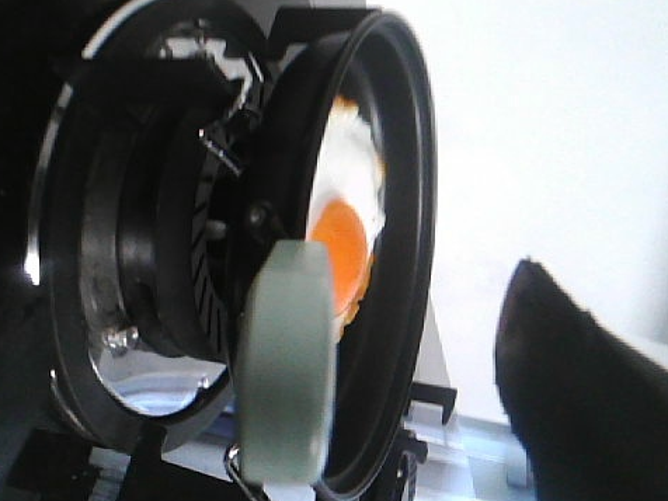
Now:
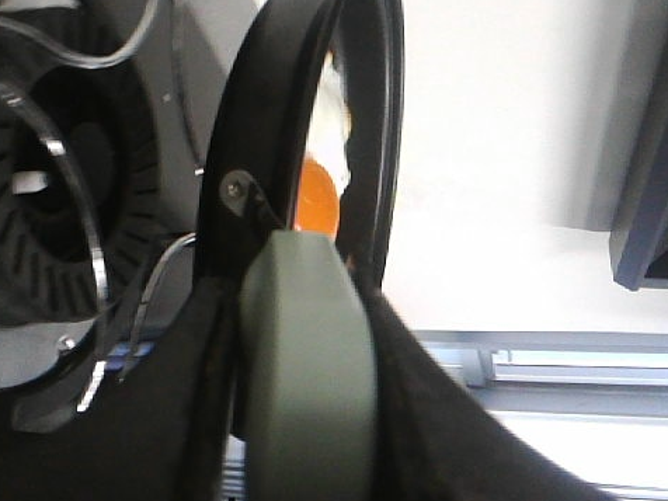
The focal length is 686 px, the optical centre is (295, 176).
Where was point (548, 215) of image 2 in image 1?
[638, 329]
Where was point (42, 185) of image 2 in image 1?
[222, 235]
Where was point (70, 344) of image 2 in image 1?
[206, 383]
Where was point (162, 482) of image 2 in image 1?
on the gripper
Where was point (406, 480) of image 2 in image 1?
on the gripper
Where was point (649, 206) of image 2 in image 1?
out of view
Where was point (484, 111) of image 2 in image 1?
[591, 213]
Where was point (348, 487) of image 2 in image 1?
moved
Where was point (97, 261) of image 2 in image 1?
hidden
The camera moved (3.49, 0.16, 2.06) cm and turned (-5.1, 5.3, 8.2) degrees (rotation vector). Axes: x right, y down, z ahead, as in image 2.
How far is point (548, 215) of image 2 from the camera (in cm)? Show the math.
Same point in image 1: (638, 329)
Lens distortion: small
With the camera's turn undone = (638, 329) rotated by (5.1, -5.3, -8.2) degrees = (571, 218)
Disparity in x = 571 − 548 = 23 px
Pixels from centre = 571 − 295 = 276 px
Depth = (focal length × move right − pixels from centre × move ahead) ÷ disparity = (686 × 3.49 − 276 × 2.06) ÷ 23 = (2394.14 − 568.56) ÷ 23 = 1825.58 ÷ 23 = 79.4 cm
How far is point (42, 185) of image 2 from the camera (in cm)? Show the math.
Same point in image 1: (222, 235)
Lens distortion: small
With the camera's turn undone = (222, 235) rotated by (5.1, -5.3, -8.2) degrees = (163, 189)
Disparity in x = 163 − 42 = 121 px
Pixels from centre = 163 − 295 = -132 px
Depth = (focal length × move right − pixels from centre × move ahead) ÷ disparity = (686 × 3.49 − (-132) × 2.06) ÷ 121 = (2394.14 − (-271.92)) ÷ 121 = 2666.06 ÷ 121 = 22.0 cm
